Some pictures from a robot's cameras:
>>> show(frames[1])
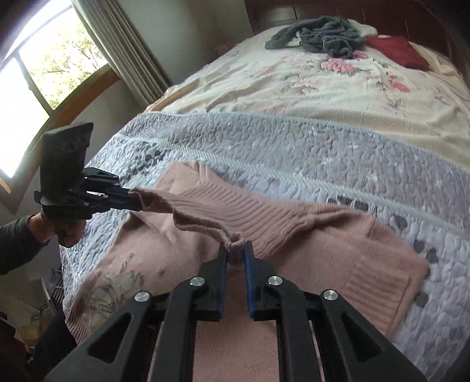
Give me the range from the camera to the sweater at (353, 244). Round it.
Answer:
18 cm.
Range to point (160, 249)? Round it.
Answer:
28 cm.
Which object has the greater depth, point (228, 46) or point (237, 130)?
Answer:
Point (228, 46).
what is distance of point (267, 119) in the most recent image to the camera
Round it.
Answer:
40 cm.
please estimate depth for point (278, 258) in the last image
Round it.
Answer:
20 cm.
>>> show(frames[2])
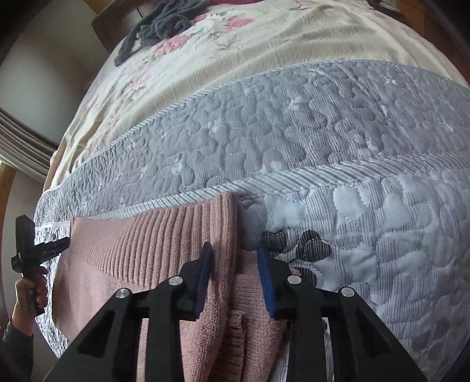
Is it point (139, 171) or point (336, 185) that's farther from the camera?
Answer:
Point (139, 171).
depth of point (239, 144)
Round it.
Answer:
16 cm.
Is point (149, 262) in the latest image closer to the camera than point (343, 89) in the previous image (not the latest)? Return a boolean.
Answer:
True
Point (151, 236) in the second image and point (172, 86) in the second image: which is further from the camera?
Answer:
Point (172, 86) in the second image.
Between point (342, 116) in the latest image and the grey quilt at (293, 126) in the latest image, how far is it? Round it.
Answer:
5 cm.
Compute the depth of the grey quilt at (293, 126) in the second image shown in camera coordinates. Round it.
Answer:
14 cm.
